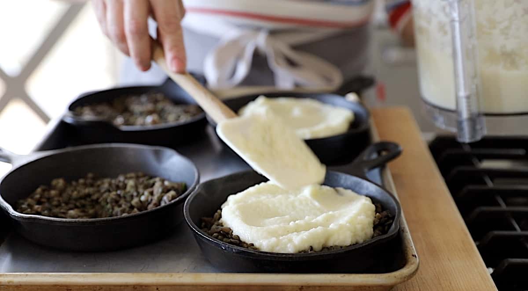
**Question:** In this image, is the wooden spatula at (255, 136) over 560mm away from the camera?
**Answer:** Yes.

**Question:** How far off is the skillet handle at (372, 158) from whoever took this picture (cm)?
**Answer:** It's roughly 84.0cm from the lens.

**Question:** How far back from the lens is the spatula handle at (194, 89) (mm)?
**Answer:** About 857mm from the camera.

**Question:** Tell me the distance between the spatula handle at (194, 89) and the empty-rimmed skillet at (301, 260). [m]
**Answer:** Best guess: 0.244m.

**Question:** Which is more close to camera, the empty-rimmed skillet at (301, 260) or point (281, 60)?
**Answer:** That's the empty-rimmed skillet at (301, 260).

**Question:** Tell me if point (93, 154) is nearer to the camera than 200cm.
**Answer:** Yes.

